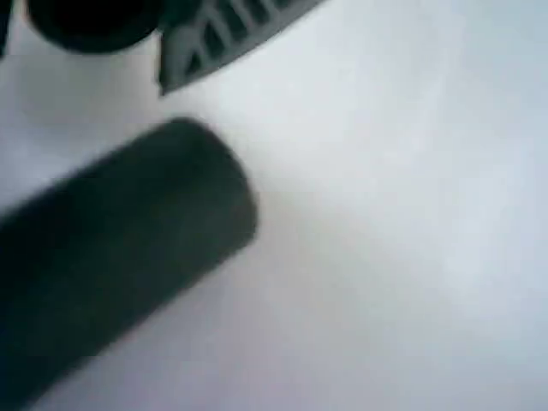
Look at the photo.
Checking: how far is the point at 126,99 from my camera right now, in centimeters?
13.4 centimeters
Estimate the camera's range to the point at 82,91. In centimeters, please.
13.3 centimeters
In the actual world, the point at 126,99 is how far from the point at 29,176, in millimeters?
52 millimeters
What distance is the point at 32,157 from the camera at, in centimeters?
14.5 centimeters
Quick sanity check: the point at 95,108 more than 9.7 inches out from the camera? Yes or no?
No
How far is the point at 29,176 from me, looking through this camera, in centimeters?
14.9 centimeters
